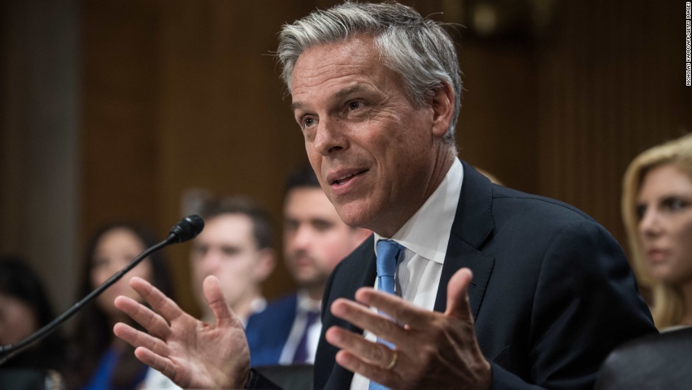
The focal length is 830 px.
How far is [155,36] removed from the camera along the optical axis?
600 centimetres

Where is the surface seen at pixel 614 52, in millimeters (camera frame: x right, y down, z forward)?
(1651, -873, 5086)

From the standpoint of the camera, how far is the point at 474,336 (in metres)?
1.37

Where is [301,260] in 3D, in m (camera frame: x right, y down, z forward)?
(-0.22, 0.32, 4.04)

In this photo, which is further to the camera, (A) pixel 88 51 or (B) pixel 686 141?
(A) pixel 88 51

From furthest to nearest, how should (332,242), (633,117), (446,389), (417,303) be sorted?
(633,117)
(332,242)
(417,303)
(446,389)

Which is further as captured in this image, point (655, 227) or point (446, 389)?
point (655, 227)

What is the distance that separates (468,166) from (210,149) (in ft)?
13.5

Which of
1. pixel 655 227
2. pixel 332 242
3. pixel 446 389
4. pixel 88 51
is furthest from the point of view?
pixel 88 51

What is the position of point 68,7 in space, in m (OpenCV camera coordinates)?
(-1.95, -1.32, 5.83)

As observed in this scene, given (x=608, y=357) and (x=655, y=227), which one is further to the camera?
(x=655, y=227)

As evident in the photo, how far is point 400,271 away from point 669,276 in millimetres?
1426

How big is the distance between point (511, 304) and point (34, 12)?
16.9ft

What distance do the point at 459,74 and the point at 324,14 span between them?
38 cm

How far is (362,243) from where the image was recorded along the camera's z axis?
2.32 meters

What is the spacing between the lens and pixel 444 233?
190 centimetres

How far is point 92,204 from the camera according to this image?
19.2ft

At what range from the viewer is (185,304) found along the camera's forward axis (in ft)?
19.4

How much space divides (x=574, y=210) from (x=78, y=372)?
3024 millimetres

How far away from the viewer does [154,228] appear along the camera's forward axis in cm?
586

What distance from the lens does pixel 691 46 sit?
411 centimetres

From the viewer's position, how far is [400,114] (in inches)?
74.8

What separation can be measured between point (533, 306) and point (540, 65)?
13.9 feet
